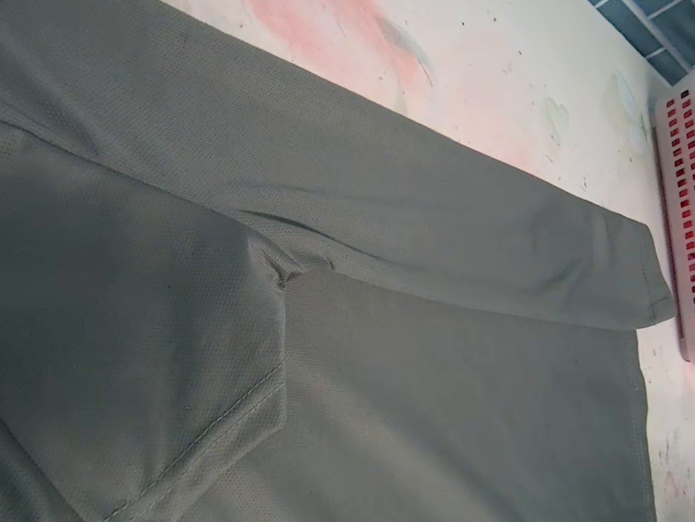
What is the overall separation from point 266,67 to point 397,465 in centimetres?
21.0

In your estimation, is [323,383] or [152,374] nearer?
[152,374]

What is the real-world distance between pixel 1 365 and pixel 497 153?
0.36 metres

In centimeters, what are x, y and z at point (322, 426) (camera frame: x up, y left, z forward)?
(-7.8, 1.3, 22.4)

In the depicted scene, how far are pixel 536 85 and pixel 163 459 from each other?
17.18 inches

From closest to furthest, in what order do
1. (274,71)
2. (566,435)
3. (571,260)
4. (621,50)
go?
(274,71) < (566,435) < (571,260) < (621,50)

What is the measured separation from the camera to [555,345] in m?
0.39

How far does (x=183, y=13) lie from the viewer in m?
0.23

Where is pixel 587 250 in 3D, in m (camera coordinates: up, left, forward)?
(0.003, -0.209, 0.457)

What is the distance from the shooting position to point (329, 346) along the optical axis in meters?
0.24

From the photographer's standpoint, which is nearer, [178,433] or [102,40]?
[178,433]

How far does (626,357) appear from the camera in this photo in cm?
46.8

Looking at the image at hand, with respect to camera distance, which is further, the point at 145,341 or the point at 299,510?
the point at 299,510

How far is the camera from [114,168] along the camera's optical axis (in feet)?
0.62

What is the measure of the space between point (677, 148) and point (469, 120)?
327 millimetres

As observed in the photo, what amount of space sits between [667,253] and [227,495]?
0.56 m

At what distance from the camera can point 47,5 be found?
0.621 ft

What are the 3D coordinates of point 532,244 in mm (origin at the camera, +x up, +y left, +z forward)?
(7, -142, 398)

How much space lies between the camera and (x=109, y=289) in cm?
17.3

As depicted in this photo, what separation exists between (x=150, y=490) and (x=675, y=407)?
0.56 metres

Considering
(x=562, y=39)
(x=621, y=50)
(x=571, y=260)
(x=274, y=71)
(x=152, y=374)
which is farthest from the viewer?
(x=621, y=50)

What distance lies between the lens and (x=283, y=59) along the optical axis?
0.27 metres

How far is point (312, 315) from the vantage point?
0.24m
